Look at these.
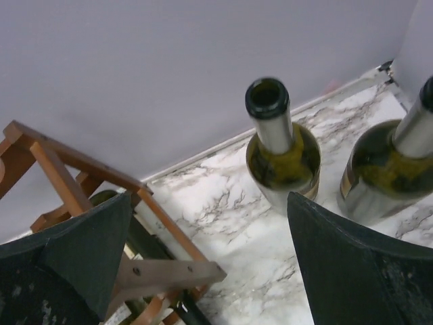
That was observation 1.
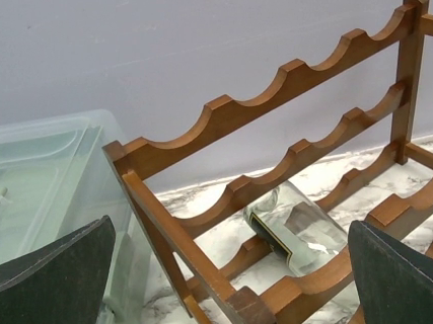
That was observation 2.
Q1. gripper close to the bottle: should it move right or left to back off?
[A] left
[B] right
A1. A

